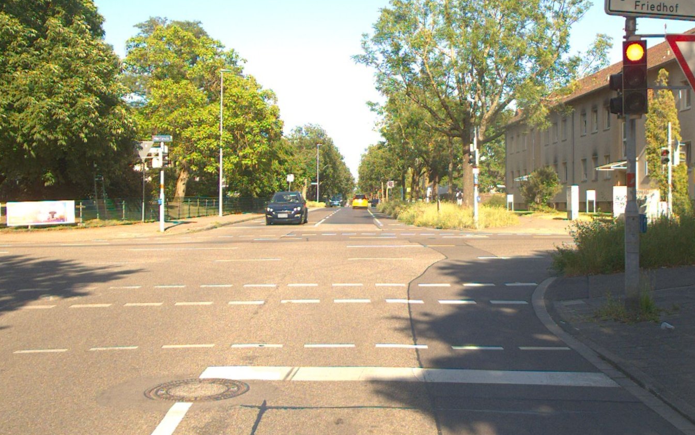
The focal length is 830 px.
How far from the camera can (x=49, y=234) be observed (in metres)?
31.0

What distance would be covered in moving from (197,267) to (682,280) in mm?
9215

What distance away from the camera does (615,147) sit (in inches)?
1826

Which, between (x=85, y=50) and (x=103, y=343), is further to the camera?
(x=85, y=50)

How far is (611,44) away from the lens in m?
37.0

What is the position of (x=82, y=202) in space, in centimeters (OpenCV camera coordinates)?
(-1220, -67, 3912)

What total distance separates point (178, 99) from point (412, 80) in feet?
70.4

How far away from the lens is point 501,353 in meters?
7.84

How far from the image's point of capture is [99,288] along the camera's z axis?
1332 centimetres

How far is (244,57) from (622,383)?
52468mm

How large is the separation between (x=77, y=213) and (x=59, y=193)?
3.33 meters

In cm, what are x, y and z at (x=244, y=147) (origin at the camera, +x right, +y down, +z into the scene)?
(-664, -428, 5407)

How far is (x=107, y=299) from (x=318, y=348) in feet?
16.3

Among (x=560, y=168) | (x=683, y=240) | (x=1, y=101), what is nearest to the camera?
(x=683, y=240)

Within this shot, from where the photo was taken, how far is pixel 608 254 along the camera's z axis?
13.9 meters

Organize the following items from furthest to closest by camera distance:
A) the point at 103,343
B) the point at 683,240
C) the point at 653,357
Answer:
1. the point at 683,240
2. the point at 103,343
3. the point at 653,357

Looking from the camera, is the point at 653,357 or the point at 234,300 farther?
the point at 234,300

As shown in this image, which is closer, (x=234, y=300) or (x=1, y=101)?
(x=234, y=300)

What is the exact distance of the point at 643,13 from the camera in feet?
31.1

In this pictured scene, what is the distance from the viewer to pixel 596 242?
14379 mm

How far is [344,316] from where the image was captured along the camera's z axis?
10.0 metres

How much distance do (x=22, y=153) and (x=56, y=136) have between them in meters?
2.88

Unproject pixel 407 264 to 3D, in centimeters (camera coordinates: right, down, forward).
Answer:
(123, 89, 1680)
